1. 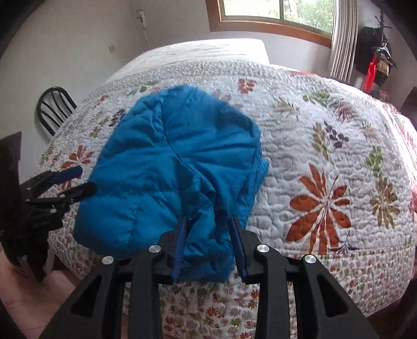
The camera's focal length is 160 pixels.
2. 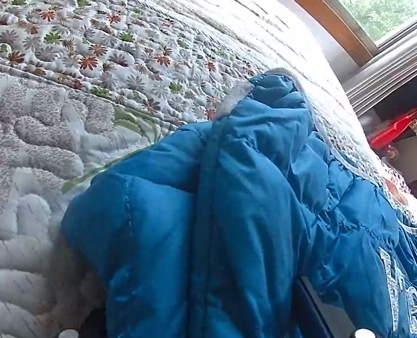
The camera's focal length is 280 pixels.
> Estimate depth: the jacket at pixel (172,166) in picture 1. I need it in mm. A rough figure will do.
158 millimetres
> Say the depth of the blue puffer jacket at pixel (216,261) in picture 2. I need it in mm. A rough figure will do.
86 millimetres
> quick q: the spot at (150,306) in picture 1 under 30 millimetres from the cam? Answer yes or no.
no
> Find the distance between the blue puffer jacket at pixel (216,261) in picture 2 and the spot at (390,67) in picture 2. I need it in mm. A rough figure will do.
2135 millimetres
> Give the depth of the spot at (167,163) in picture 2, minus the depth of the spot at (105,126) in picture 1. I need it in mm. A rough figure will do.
-285 millimetres
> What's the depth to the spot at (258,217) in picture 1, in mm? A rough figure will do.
211 millimetres
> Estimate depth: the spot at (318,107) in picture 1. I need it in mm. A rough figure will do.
352 millimetres
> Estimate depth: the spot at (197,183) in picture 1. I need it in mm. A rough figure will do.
144 millimetres
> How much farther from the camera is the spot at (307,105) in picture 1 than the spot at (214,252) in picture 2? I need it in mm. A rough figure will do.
262 millimetres
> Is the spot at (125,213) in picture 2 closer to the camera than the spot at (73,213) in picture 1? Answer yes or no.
yes
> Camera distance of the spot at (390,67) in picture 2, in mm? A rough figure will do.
1590 millimetres
